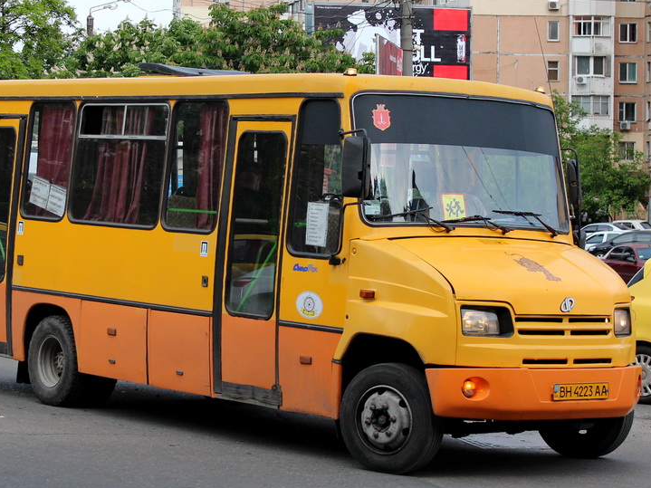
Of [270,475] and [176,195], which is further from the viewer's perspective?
[176,195]

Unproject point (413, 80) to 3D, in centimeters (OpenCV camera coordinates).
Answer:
(62, -117, 926)

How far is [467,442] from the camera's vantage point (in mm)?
10636

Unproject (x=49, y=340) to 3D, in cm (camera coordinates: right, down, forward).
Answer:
(-251, 88, 1177)

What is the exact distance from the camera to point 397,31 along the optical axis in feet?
180

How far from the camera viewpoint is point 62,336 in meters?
11.5

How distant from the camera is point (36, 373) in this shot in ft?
39.0

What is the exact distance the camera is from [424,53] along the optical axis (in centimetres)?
5564

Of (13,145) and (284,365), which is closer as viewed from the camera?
(284,365)

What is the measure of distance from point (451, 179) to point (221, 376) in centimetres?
236

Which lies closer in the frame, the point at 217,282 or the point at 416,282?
the point at 416,282

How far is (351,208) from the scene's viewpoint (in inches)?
350

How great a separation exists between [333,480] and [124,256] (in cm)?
332

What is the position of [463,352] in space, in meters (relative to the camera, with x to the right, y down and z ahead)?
(0.86, 0.68, 8.17)

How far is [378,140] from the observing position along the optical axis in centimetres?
899

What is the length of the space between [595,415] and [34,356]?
5538mm

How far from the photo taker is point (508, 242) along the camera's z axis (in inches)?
360

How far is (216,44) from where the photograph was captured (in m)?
39.3

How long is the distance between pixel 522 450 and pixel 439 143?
2.63m

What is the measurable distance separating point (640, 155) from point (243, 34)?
136ft

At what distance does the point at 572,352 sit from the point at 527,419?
0.52 m

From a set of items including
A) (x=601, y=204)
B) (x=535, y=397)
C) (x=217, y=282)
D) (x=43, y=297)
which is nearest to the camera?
(x=535, y=397)

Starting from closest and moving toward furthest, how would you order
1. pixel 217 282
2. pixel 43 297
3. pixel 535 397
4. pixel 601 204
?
1. pixel 535 397
2. pixel 217 282
3. pixel 43 297
4. pixel 601 204
